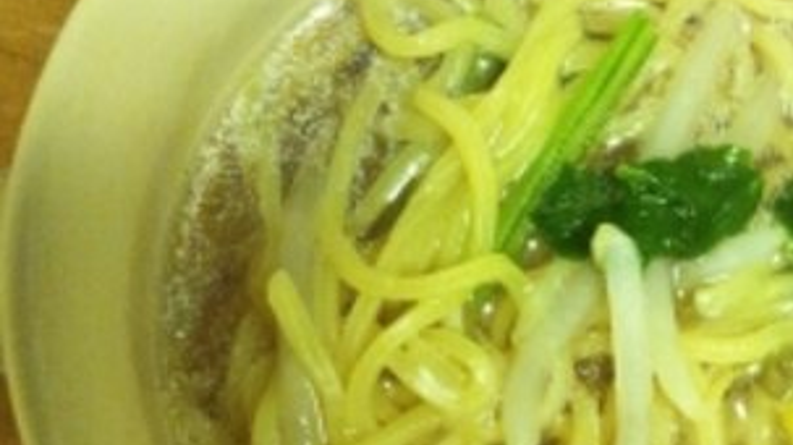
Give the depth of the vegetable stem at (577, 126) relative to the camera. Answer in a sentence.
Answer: From the lens, the vegetable stem at (577, 126) is about 31.2 cm away.
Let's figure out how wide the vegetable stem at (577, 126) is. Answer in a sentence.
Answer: The width across the vegetable stem at (577, 126) works out to 0.5 cm.
